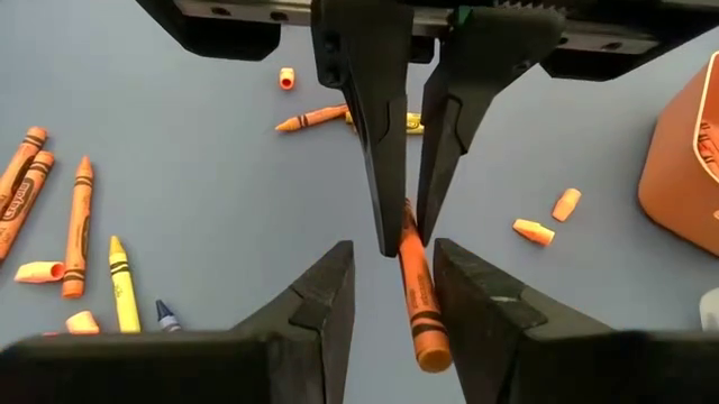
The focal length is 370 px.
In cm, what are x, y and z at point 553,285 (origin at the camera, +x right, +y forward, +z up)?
(12.4, 23.2, -5.4)

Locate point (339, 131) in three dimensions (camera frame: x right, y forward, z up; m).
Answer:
(-0.014, 0.272, 0.051)

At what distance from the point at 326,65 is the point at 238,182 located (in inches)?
5.36

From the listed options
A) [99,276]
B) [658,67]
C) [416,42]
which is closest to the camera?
[416,42]

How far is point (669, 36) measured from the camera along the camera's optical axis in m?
0.12

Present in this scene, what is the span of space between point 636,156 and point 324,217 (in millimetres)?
260

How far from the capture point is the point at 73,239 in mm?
204

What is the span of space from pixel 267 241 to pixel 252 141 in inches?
3.05

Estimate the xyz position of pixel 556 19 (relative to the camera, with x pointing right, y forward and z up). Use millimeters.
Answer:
(56, 103, 52)

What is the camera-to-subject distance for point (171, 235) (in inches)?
8.61

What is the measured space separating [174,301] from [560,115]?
12.60 inches

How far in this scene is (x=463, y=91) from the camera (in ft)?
0.38

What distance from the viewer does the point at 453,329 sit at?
0.09 metres

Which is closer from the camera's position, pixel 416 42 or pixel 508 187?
pixel 416 42

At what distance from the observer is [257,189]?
0.24 metres

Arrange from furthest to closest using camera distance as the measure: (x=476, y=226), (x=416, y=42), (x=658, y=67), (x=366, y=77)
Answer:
(x=658, y=67)
(x=476, y=226)
(x=416, y=42)
(x=366, y=77)

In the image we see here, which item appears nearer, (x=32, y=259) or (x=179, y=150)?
(x=32, y=259)

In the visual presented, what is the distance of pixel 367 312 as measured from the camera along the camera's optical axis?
211mm

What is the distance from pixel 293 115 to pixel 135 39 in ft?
0.49

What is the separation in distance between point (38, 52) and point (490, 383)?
1.211 ft

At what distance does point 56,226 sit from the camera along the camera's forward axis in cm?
21.3

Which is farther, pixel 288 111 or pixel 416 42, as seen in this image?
pixel 288 111

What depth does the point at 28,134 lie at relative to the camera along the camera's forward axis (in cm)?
23.1
